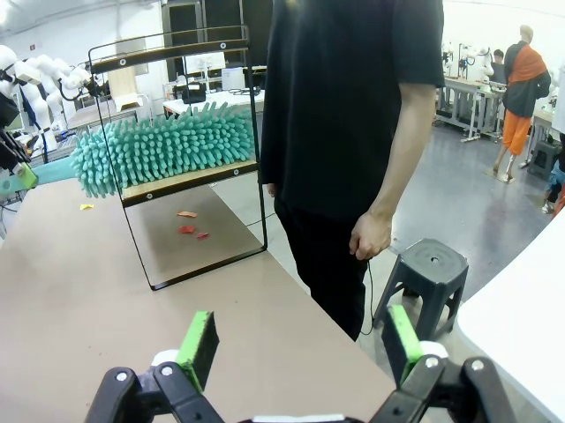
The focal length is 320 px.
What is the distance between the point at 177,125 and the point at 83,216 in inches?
17.94

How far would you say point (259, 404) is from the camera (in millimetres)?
307

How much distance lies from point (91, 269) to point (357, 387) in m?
0.497

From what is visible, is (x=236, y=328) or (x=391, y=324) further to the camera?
(x=236, y=328)

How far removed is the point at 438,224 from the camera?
6.793ft

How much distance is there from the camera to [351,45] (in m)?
0.466

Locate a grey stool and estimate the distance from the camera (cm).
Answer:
[433, 263], 111.3 cm

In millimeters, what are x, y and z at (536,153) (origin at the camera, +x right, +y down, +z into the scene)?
(2725, -728, 2583)

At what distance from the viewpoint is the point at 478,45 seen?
156.50 inches

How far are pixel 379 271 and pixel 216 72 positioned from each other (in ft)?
15.245

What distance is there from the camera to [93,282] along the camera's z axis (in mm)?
485

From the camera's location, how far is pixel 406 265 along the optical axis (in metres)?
1.120

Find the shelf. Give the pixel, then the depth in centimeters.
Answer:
(187, 178), 43.1 centimeters

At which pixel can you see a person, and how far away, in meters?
[353, 133], 0.540 meters

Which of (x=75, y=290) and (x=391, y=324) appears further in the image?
(x=75, y=290)

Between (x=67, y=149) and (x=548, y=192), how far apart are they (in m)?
3.815

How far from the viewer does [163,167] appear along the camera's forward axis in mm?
435

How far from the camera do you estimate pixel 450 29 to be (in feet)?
13.708

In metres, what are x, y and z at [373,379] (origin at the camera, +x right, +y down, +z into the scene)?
(0.105, 0.183, 0.326)

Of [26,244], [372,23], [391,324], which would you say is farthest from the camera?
[26,244]
